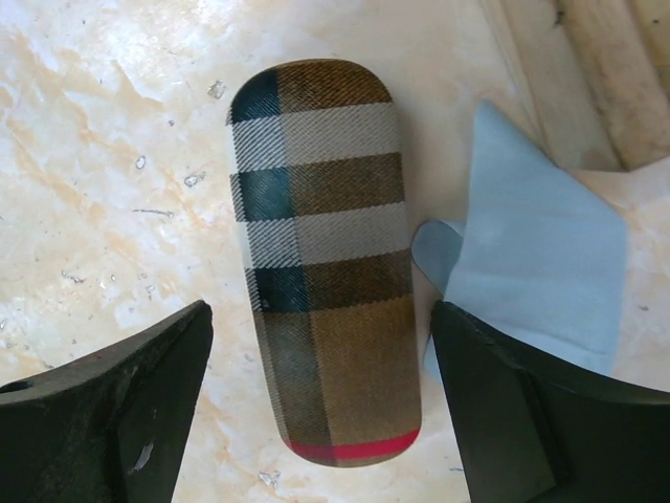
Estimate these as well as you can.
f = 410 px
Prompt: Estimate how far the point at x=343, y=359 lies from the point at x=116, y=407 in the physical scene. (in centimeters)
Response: 8.1

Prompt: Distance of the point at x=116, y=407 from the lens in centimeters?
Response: 8.3

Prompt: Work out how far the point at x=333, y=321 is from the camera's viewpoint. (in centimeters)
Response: 14.3

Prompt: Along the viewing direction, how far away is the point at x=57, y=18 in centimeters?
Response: 16.8

